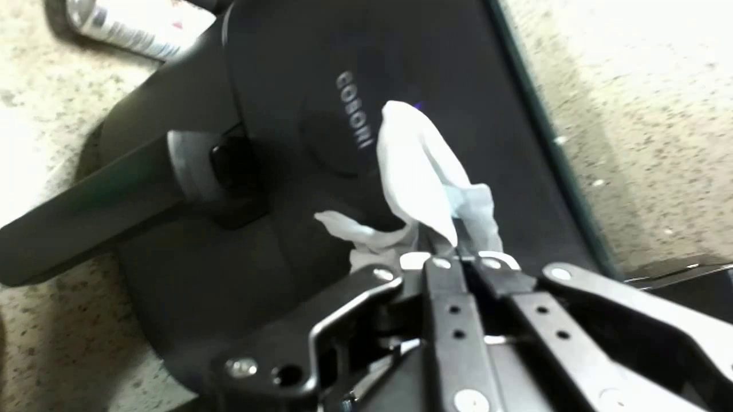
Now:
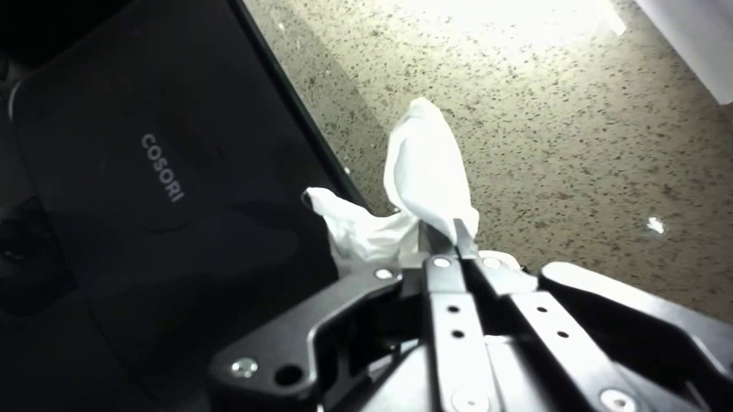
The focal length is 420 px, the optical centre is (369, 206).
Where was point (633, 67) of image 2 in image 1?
out of view
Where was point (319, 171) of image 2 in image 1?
[527, 137]
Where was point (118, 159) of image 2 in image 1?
[314, 97]
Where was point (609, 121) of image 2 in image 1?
out of view
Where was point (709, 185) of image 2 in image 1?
out of view
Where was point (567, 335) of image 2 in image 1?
on the gripper
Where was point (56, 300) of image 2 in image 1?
[253, 222]
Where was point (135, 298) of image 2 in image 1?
[317, 235]
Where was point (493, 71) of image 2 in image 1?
out of view
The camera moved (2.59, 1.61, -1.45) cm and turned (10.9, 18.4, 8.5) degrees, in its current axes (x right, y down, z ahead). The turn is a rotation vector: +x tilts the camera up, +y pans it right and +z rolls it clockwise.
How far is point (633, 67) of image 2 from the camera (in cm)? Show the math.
Same point in image 1: out of view, so can't triangulate
Depth by eye ≈ 40.5 cm
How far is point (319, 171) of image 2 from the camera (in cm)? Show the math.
Same point in image 1: (527, 137)
Lens distortion: small
Corrected for the turn = (527, 137) rotated by (-10.9, -18.4, -8.5) degrees = (379, 208)
Disparity in x = 379 - 319 = 60 px
Pixels from centre = 379 - 369 = 10 px
Depth = (focal length * move right - pixels from centre * move ahead) / disparity = (420 * 2.59 - 10 * (-1.45)) / 60 = (1087.8 - (-14.5)) / 60 = 1102.3 / 60 = 18.4 cm
